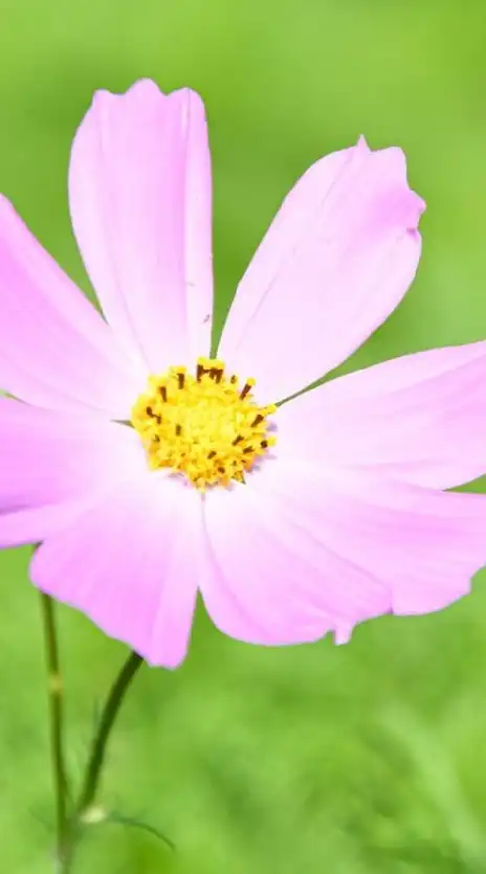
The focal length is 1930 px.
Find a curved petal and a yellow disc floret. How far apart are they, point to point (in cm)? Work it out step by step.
Curved petal: pixel (147, 220), depth ≈ 20.3 cm
Yellow disc floret: pixel (202, 424), depth ≈ 20.6 cm
Difference across the image ≈ 2.2 cm
Depth difference = 20.6 - 20.3 = 0.3 cm
Straight-line distance = √(difference across the image² + depth difference²) = √(2.2² + 0.3²) = 2.2 cm
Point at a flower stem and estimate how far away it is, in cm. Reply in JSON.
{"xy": [56, 718], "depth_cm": 18.1}
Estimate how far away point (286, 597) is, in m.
0.178
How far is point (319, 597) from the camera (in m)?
0.178
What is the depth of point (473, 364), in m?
0.198
